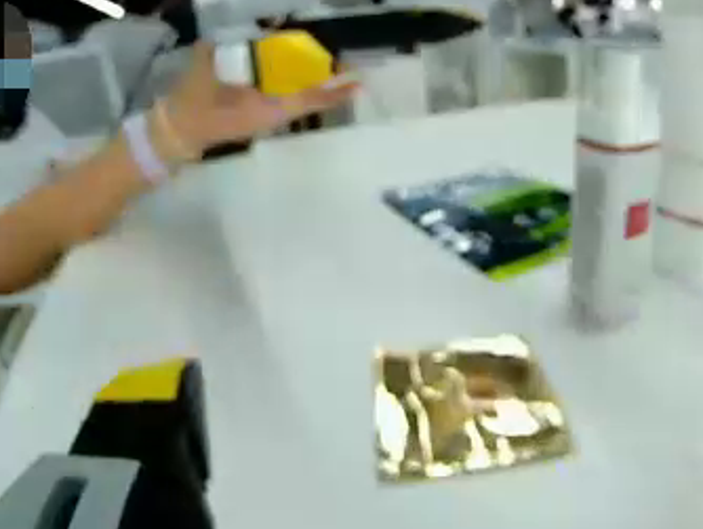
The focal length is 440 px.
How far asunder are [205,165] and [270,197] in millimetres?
182

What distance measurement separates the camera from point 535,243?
0.850 ft

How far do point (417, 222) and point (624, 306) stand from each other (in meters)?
0.167

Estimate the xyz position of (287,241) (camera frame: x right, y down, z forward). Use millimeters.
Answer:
(-45, -15, 315)

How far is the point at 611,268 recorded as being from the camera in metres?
0.157

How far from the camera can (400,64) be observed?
2.050 m

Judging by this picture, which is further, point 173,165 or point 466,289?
point 173,165

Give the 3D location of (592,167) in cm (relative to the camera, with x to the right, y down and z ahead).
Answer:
(8.8, -3.4, 14.5)

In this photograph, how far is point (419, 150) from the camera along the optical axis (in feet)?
1.583

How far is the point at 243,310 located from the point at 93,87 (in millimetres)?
1354

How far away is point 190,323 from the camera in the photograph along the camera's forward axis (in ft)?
0.768

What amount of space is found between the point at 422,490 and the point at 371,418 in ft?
0.125

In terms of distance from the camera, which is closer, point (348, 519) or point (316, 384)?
point (348, 519)

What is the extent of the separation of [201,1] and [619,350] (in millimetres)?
323

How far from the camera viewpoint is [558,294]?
21.3 centimetres

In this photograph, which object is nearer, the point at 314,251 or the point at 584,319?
the point at 584,319

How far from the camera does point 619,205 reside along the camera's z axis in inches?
5.65

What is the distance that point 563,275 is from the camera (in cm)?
22.5

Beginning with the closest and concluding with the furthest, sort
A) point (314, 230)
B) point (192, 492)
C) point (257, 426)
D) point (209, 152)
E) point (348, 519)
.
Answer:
point (192, 492) → point (348, 519) → point (257, 426) → point (314, 230) → point (209, 152)

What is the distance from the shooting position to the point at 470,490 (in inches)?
5.06

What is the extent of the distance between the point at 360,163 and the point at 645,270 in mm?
344

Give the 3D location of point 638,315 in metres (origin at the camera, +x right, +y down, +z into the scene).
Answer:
(0.132, 0.030, 0.180)

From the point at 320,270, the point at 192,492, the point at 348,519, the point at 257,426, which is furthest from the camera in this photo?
the point at 320,270
